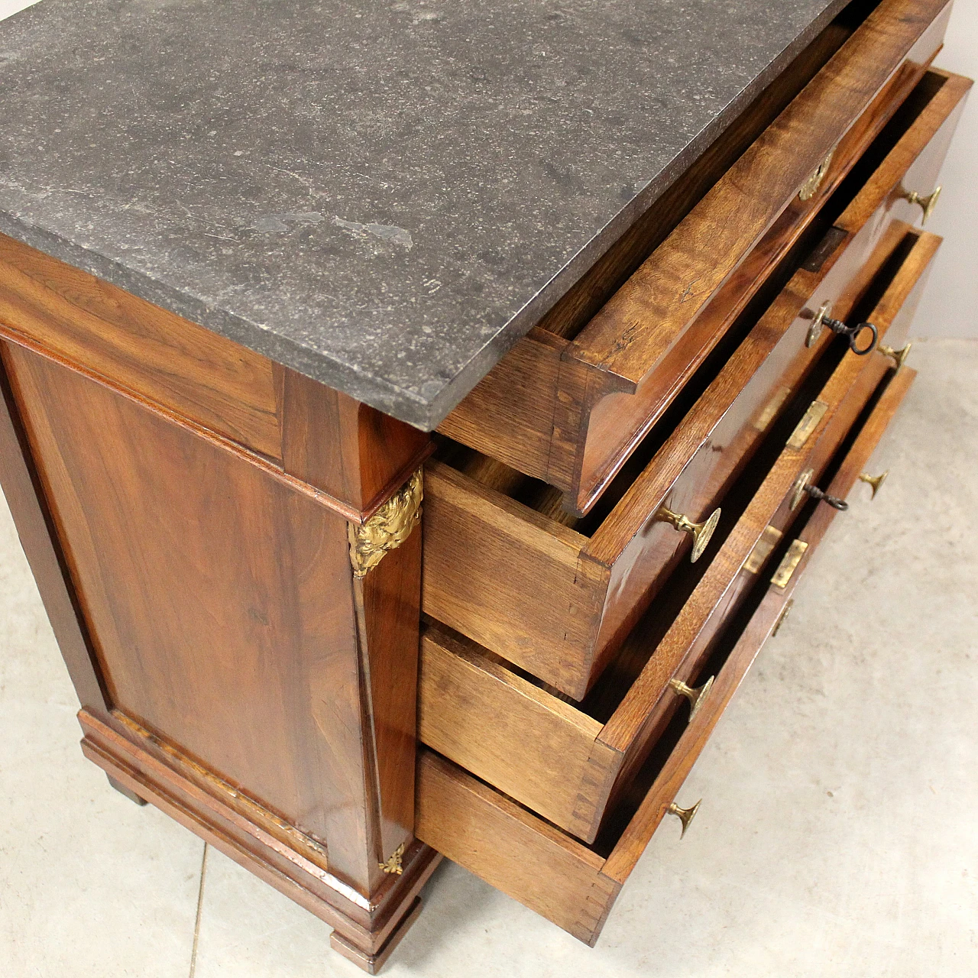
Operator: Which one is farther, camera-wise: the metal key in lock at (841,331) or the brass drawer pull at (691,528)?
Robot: The metal key in lock.
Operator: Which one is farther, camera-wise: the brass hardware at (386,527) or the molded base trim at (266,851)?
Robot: The molded base trim.
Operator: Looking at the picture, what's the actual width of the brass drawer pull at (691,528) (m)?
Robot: 0.05 m.
